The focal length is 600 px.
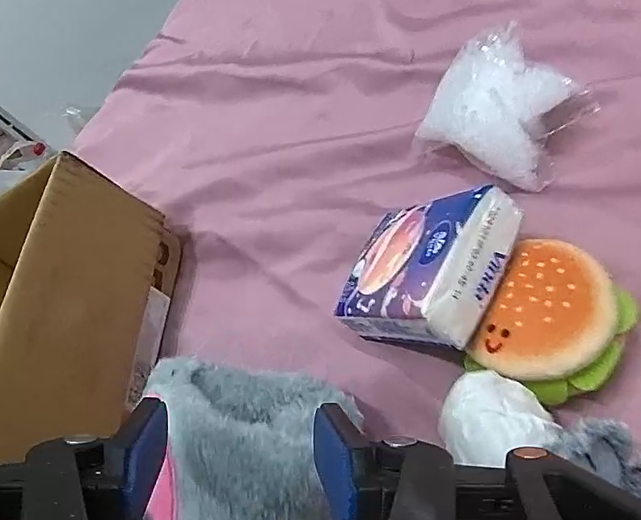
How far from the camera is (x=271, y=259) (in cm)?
29.6

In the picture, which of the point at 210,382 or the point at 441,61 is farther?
the point at 441,61

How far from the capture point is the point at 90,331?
10.68 inches

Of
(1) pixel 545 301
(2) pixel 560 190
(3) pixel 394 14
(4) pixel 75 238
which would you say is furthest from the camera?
(3) pixel 394 14

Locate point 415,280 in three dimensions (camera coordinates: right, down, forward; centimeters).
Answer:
(2.9, 0.6, 18.6)

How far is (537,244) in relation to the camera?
0.186m

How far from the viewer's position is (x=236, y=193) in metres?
0.337

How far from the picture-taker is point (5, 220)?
0.344 metres

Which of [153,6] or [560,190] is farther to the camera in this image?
[153,6]

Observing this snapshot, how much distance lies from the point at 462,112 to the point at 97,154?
1.172 ft

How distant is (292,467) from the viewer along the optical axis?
16.4 centimetres

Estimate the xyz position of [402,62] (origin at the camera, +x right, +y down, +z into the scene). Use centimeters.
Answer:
(4.7, -10.8, 31.8)

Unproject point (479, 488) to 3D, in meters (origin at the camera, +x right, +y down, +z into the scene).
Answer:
(0.025, 0.034, 0.085)

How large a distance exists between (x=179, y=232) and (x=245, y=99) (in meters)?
0.104

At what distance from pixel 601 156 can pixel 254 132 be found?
213mm

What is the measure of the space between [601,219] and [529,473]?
0.148 metres

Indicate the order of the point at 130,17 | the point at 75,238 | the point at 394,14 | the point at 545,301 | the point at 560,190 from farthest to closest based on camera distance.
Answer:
the point at 130,17 → the point at 394,14 → the point at 75,238 → the point at 560,190 → the point at 545,301

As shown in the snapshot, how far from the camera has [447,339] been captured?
17.6 cm

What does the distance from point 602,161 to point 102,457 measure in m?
0.205

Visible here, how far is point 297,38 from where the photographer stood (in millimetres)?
392

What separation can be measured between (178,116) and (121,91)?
5.26 inches

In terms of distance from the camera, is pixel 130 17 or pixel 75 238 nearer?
pixel 75 238

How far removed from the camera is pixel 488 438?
0.486 feet
